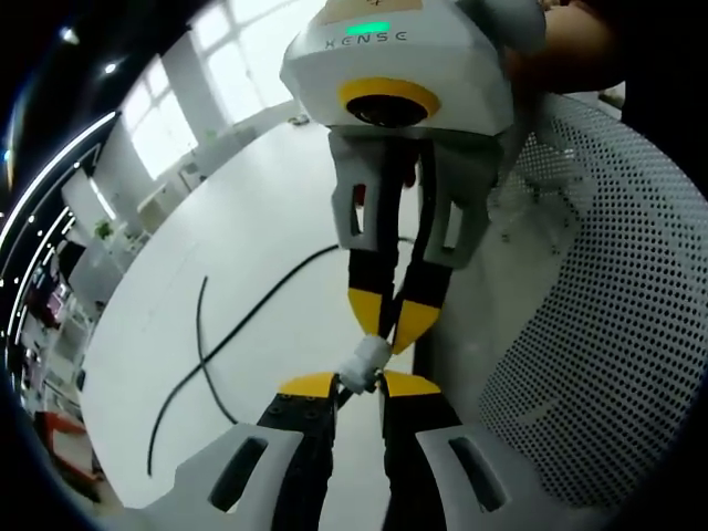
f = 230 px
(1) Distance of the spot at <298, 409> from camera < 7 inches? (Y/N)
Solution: Y
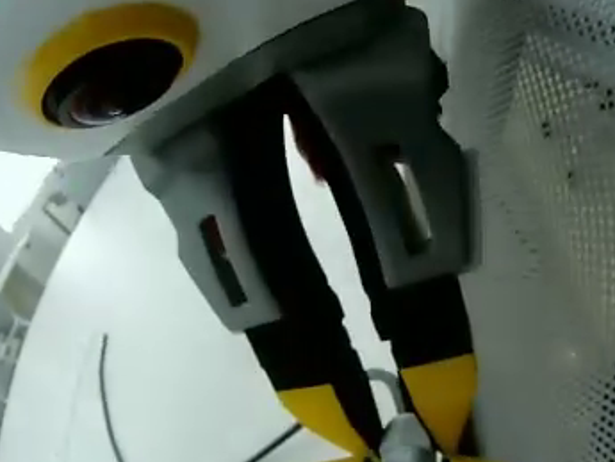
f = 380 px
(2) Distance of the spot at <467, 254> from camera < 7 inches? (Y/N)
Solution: Y
